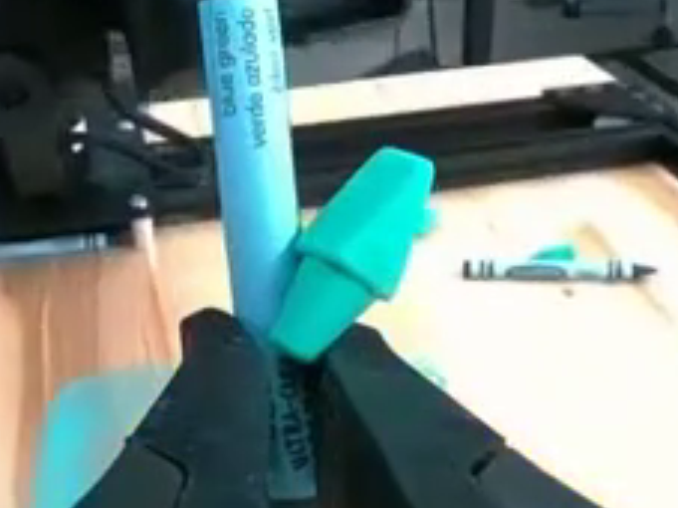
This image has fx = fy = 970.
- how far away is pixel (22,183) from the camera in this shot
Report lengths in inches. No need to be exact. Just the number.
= 20
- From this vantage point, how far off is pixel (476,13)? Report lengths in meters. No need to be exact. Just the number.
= 2.63
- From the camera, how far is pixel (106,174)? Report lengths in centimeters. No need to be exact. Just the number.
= 53
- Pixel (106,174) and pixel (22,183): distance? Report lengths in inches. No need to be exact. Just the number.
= 2
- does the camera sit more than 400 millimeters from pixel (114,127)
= yes
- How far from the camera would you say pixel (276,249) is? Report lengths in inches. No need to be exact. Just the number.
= 4
